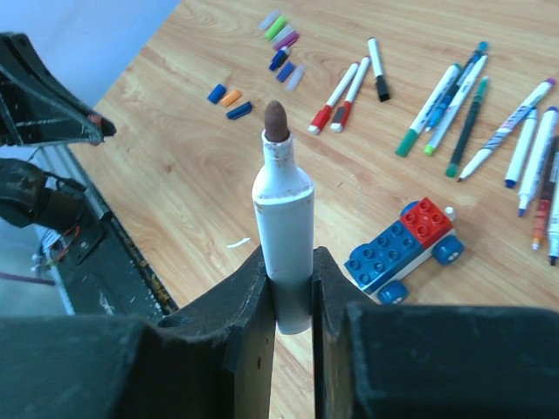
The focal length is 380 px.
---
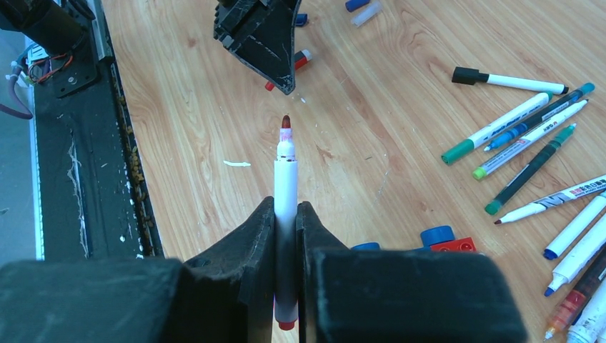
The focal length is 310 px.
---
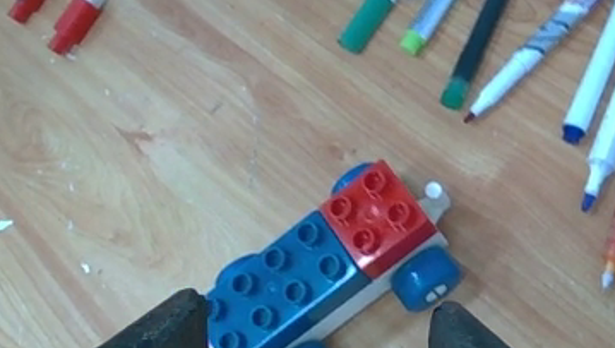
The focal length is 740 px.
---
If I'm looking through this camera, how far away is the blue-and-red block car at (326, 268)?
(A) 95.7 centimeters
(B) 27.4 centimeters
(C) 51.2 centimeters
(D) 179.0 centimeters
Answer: B
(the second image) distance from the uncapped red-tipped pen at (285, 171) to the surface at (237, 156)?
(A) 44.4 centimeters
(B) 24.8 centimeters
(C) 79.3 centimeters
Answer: B
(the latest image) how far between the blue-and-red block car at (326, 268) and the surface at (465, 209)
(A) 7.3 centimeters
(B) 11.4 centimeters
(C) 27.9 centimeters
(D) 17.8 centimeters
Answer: A
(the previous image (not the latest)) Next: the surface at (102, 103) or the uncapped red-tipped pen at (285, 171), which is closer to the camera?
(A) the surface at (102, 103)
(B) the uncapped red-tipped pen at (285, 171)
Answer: B
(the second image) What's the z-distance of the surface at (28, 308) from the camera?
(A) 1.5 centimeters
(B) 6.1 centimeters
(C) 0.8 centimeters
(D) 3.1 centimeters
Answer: D
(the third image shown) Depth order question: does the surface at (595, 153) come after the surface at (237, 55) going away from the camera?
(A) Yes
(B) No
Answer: B
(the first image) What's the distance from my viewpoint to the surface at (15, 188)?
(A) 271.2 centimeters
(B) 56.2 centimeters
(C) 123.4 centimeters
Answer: B
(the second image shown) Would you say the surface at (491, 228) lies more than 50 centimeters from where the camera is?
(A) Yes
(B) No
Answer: B
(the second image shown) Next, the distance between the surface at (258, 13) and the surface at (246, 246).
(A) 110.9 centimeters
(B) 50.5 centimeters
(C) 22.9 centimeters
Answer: C
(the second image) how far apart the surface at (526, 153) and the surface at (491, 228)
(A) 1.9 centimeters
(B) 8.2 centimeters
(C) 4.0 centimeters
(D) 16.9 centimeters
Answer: B
